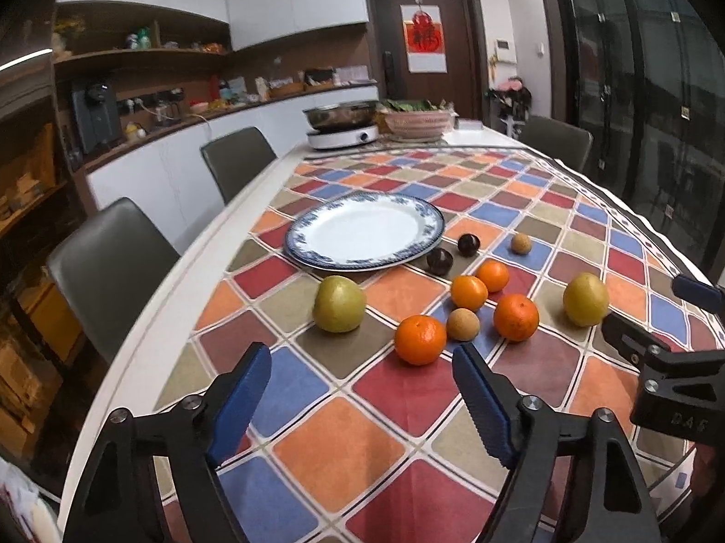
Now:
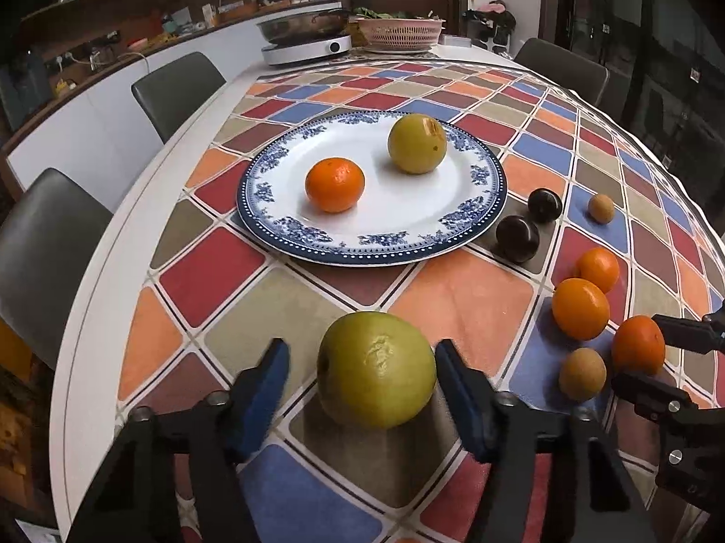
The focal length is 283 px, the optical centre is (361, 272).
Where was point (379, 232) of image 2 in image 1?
[358, 258]
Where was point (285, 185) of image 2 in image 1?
[313, 235]
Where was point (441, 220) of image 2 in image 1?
[394, 253]
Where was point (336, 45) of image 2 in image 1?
[365, 135]
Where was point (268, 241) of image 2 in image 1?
[301, 260]
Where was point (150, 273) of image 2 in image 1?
[226, 274]
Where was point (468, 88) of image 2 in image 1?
[457, 171]
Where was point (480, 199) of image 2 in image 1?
[421, 242]
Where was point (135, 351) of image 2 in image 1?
[210, 309]
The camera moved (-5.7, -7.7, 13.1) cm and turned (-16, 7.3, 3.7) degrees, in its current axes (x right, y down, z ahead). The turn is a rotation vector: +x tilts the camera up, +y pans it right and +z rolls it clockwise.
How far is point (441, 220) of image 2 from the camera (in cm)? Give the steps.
Same point in image 1: (394, 253)
Lens distortion: small
Without the rotation = (394, 253) rotated by (16, -7.3, -3.7) degrees = (354, 169)
Parallax in x = 354 - 441 = -87 px
Pixels from centre = 354 - 361 = -7 px
Depth = (focal length × move right - pixels from centre × move ahead) / parallax = (283 × (-5.7) - (-7) × 13.1) / (-87) = (-1613.1 - (-91.7)) / (-87) = -1521.4 / (-87) = 17.5 cm
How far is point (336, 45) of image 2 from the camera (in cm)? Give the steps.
Same point in image 1: (365, 135)
Lens distortion: too large to triangulate
Depth ≈ 53.0 cm
